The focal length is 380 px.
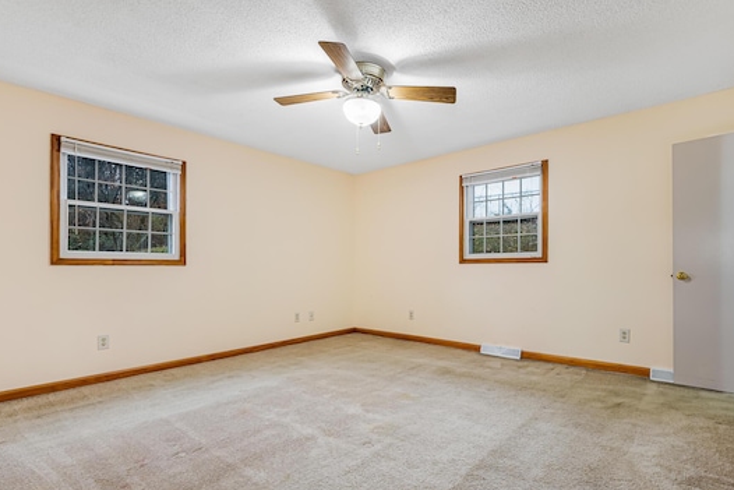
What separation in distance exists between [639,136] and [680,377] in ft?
6.98

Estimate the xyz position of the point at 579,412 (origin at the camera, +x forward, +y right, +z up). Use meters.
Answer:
(2.45, 1.45, -1.14)

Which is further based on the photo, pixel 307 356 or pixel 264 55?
pixel 307 356

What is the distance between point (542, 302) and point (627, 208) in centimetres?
120

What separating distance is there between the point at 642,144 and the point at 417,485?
346 centimetres

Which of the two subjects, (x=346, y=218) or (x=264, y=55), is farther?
(x=346, y=218)

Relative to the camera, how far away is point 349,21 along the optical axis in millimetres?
2236

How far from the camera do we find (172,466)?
1890 millimetres

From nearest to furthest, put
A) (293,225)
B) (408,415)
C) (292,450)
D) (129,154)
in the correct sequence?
(292,450) < (408,415) < (129,154) < (293,225)

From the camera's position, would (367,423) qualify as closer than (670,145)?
Yes

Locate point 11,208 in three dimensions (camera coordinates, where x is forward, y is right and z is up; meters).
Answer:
(3.04, -2.71, 0.27)

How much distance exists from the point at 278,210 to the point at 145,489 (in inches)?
139

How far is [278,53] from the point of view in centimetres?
257

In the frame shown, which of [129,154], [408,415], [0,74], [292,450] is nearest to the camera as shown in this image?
[292,450]

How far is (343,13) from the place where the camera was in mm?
2169

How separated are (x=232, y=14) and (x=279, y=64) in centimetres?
52

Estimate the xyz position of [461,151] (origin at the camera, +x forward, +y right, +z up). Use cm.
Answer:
(468, 117, 115)

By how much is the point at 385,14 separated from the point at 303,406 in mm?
2547

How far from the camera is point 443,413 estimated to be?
249cm

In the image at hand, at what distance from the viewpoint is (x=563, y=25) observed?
2.23 metres

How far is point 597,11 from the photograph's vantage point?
6.88 feet

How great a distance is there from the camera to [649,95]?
310 cm

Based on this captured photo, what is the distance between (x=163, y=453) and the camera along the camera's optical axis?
2.04 m
